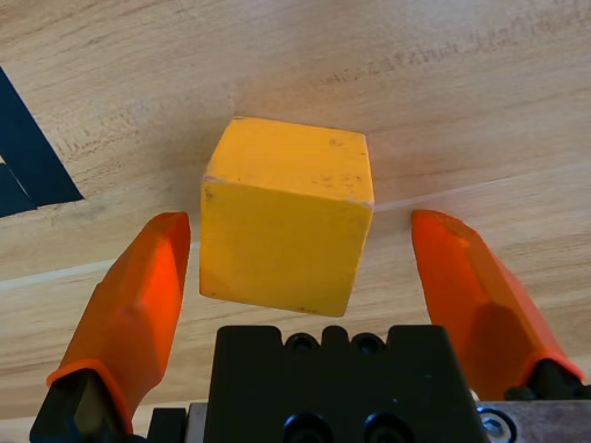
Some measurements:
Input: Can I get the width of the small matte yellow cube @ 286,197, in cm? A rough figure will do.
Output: 4 cm
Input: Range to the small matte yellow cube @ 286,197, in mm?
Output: 103 mm
